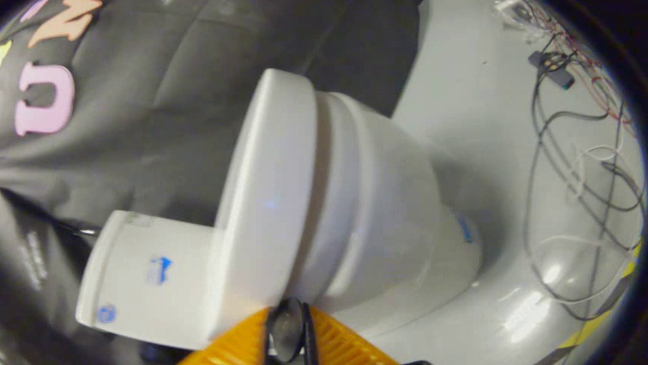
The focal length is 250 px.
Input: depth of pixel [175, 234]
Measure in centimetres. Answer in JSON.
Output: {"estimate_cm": 46.4}
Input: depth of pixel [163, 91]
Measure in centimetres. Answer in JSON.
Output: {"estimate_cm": 50.1}
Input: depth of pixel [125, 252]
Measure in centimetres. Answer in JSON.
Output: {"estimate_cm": 36.8}
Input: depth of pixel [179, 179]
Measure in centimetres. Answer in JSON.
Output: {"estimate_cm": 63.4}
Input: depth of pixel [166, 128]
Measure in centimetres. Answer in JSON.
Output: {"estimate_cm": 55.5}
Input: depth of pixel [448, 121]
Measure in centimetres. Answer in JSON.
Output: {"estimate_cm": 50.3}
